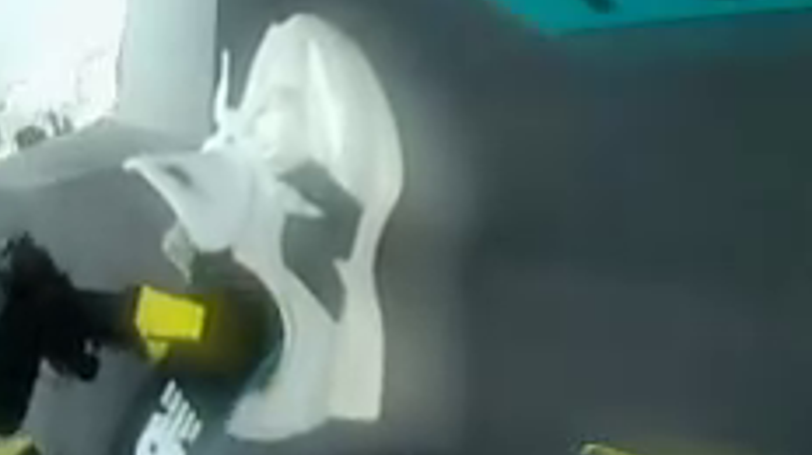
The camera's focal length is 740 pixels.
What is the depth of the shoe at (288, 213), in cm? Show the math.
Real span ≈ 23.6 cm
Endpoints: (242, 92), (368, 419)
Apparent span = √((368 - 242)² + (419 - 92)²) = 350 px
Depth = focal length × real span / apparent span = 740 × 23.6 / 350 = 49.9 cm
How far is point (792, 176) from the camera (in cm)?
31.9
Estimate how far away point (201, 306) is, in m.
0.43
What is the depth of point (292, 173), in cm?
46.3
